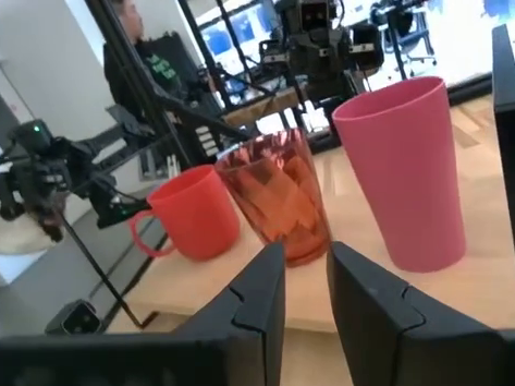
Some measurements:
Query: With the gripper fingers opening to 100 mm, is the amber tumbler narrow enough to fit between them?
Result: Yep
Query: Tell me the move, in the camera's own directions (left/right, up/down, forward/back), that brings the amber tumbler at (266,170) to where the cup at (191,203) is. I need it in mm. Roughly is fine.
Result: left: 87, then down: 29, then forward: 96
